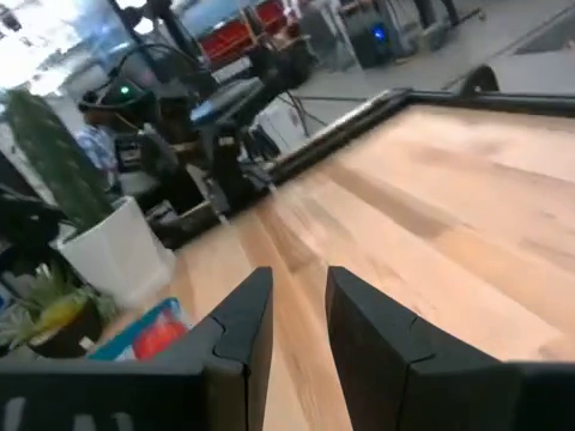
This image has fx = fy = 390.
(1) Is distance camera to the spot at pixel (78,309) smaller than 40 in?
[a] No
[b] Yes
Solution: b
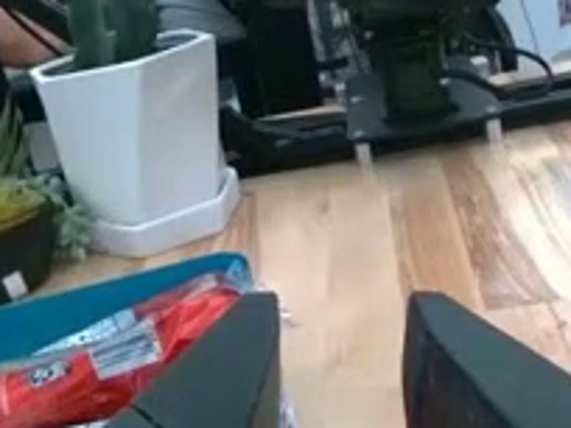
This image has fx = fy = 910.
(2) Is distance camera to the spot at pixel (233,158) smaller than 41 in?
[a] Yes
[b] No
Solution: a
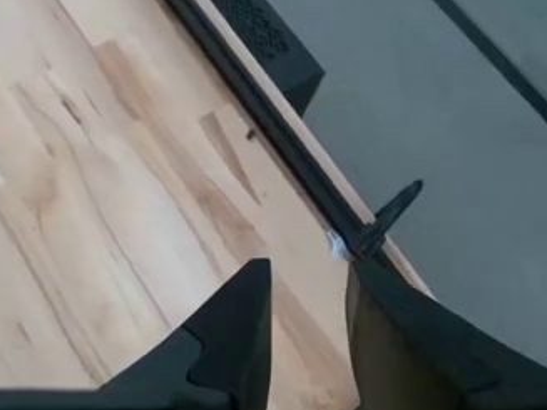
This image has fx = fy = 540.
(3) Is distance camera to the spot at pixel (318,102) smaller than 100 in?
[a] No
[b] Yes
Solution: b
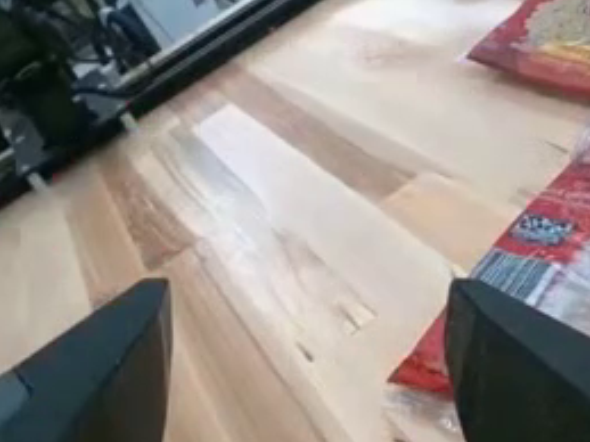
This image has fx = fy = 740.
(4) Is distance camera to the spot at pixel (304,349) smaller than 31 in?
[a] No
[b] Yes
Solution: b
